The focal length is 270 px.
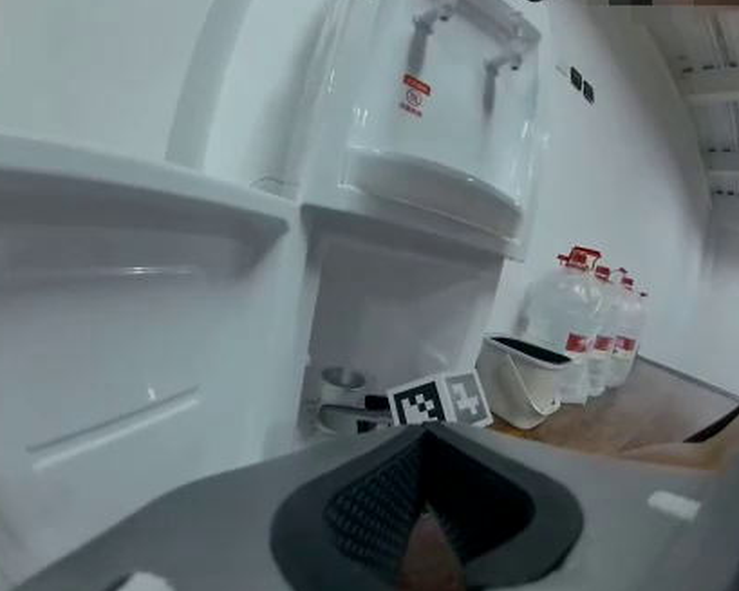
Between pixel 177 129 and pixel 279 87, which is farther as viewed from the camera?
pixel 279 87

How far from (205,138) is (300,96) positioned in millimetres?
247

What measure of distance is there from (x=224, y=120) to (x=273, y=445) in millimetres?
656

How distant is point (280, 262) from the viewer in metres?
0.226

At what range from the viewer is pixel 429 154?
28.5cm

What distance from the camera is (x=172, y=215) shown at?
0.471ft

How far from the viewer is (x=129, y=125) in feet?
0.892

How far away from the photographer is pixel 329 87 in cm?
20.6

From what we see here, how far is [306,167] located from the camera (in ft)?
0.741

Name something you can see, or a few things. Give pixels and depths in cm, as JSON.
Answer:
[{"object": "white basket", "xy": [530, 378], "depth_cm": 63.2}]

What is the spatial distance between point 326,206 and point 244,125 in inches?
19.73

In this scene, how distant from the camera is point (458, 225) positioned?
10.82 inches

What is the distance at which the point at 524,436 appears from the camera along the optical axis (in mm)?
600

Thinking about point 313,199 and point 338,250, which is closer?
point 313,199

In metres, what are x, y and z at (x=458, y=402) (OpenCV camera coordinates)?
(0.091, 0.109, 0.262)

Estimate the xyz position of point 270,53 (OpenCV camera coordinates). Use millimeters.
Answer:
(-234, -587, 502)

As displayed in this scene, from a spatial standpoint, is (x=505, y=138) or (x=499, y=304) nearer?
(x=505, y=138)

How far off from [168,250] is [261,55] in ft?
2.159
